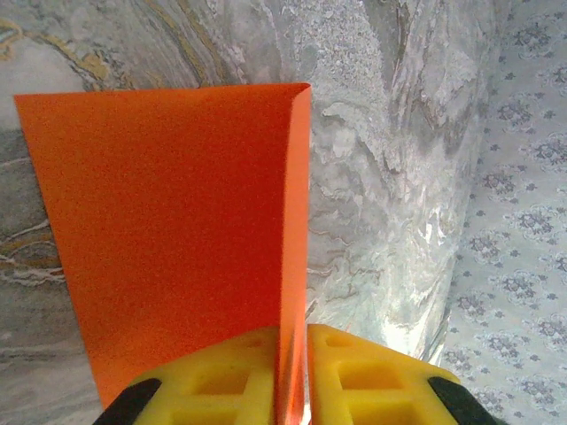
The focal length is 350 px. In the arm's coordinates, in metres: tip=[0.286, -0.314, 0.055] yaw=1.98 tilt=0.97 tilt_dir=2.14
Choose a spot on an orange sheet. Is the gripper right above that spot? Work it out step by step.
Orange sheet: at (168, 221)
Spot straight below the gripper: (192, 297)
Gap right in the image ≈ -0.016 m
Gap up in the image ≈ 0.034 m
Image right, in the arm's axes = (cos(yaw), sin(yaw)) = (cos(1.98), sin(1.98)) = (-0.398, 0.917)
Image up, in the arm's axes = (-sin(yaw), cos(yaw)) = (-0.917, -0.398)
Move = gap right * image right + gap up * image up = -0.016 * (-0.398, 0.917) + 0.034 * (-0.917, -0.398) = (-0.025, -0.028) m
Goal = tip + move = (0.286, -0.314) + (-0.025, -0.028) = (0.261, -0.342) m
Length of the move = sqrt((-0.025)^2 + (-0.028)^2) = 0.038 m
Lined up (within 0.02 m)? 0.038 >= 0.02, so no
